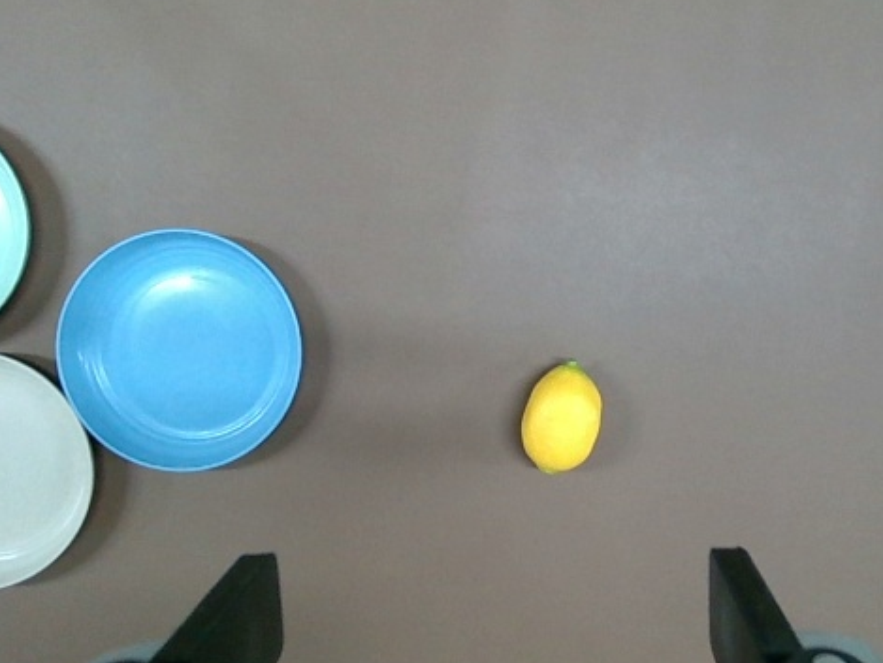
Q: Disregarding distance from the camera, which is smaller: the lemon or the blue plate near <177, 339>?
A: lemon
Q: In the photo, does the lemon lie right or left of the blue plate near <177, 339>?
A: right
